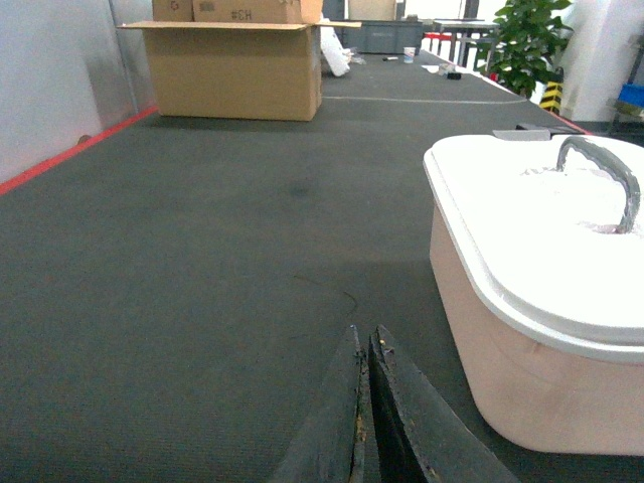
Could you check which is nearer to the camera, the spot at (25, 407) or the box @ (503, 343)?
The box @ (503, 343).
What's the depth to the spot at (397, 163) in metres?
~0.875 meters.
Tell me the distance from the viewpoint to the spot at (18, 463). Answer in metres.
~0.307 meters.
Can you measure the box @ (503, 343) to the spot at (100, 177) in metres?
~0.800 meters.
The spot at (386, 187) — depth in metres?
~0.761 meters.
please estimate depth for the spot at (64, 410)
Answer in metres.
~0.342 meters.
